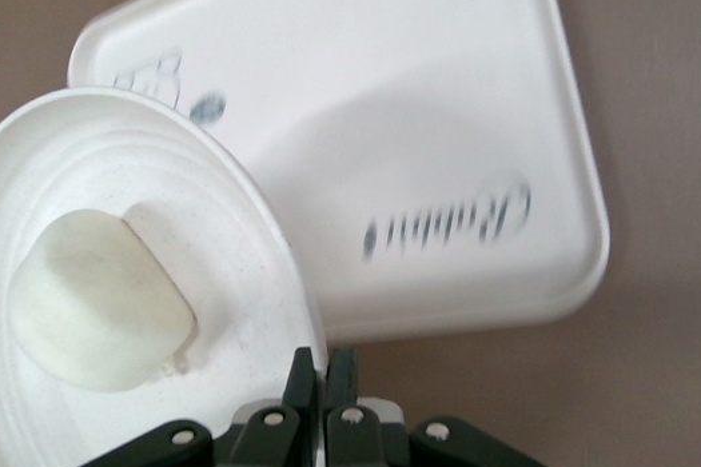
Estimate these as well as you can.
grip width for the bun (centimeters) ... 6.1
Euclidean the tray at (435, 107)–the bun at (95, 296) (centimeters) ... 16.2
distant one of the tray, the bun ... tray
